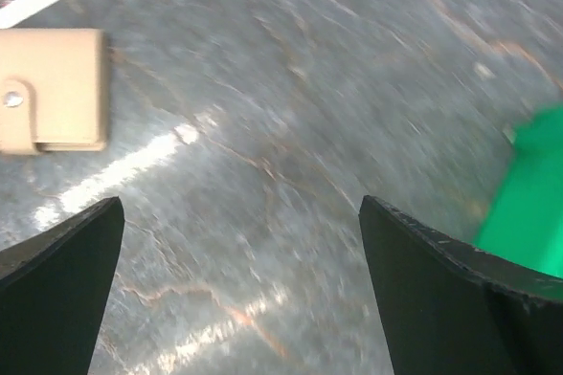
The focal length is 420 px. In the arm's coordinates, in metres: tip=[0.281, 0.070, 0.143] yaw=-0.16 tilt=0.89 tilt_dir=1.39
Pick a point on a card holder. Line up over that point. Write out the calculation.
Card holder: at (17, 79)
Spot straight below the gripper: (237, 187)
Offset right in the image ≈ -0.138 m
Offset up in the image ≈ 0.070 m
Image right, in the arm's axes = (cos(yaw), sin(yaw)) = (cos(-0.16), sin(-0.16)) = (0.987, -0.159)
Image up, in the arm's axes = (-sin(yaw), cos(yaw)) = (0.159, 0.987)
Move = offset right × image right + offset up × image up = -0.138 × (0.987, -0.159) + 0.070 × (0.159, 0.987) = (-0.125, 0.091) m
Goal = tip + move = (0.281, 0.070) + (-0.125, 0.091) = (0.156, 0.161) m
Distance to move = √((-0.125)² + 0.091²) = 0.155 m
Lined up before the move (within 0.02 m)? 0.155 ≥ 0.02, so no
